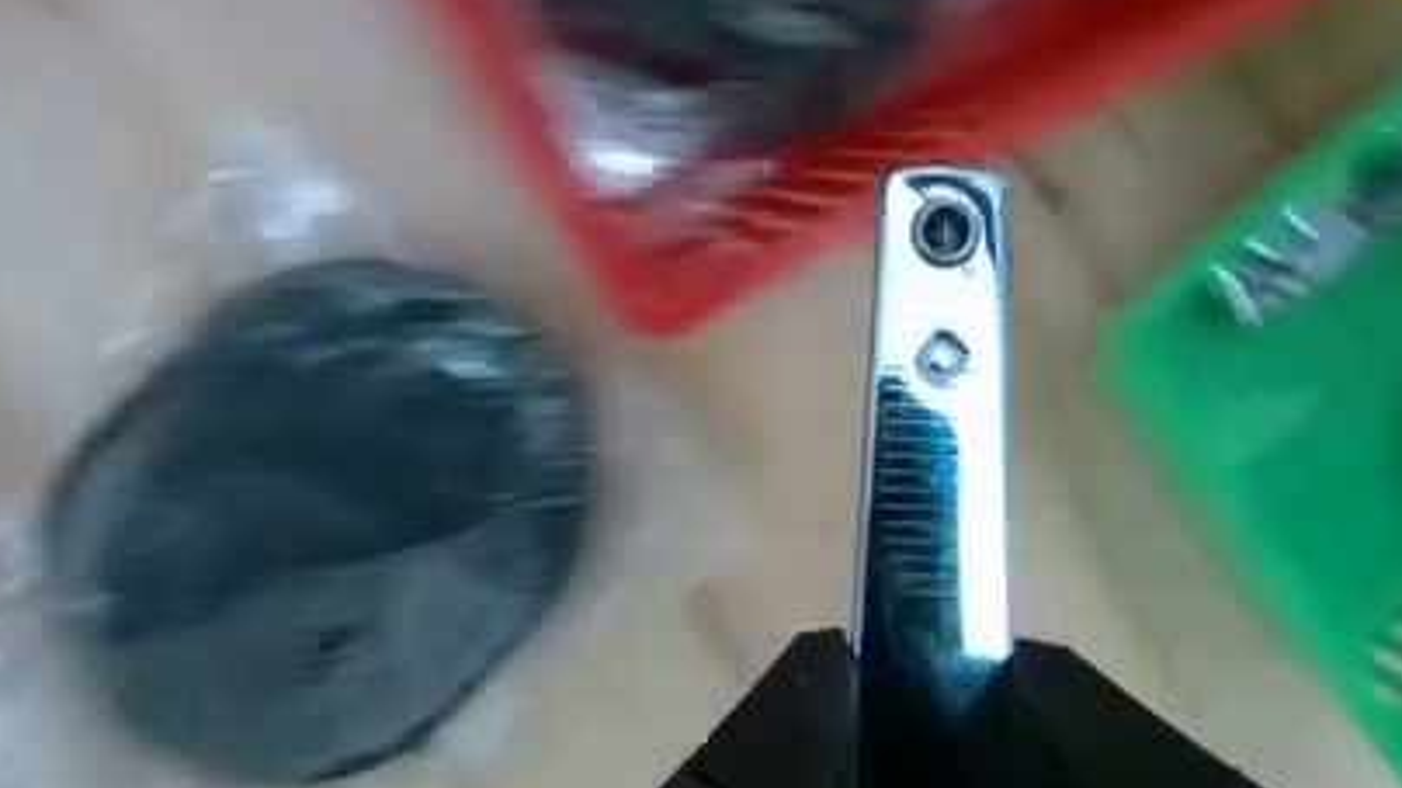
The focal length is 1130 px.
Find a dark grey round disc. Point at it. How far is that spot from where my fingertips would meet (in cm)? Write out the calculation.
Where the fingertips would meet: pixel (935, 675), depth ≈ 10.9 cm
Dark grey round disc: pixel (314, 532), depth ≈ 19.1 cm
Forward = object depth - fingertip depth = 19.1 - 10.9 = 8.2 cm
Right of the fingertips ≈ -9.8 cm
Down from the fingertips ≈ -1.0 cm
Distance = sqrt(forward^2 + right^2 + down^2) = sqrt(8.2^2 + (-9.8)^2 + (-1.0)^2) = 12.8 cm
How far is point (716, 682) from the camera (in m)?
0.218
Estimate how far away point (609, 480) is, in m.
0.209
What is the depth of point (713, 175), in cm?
19.2
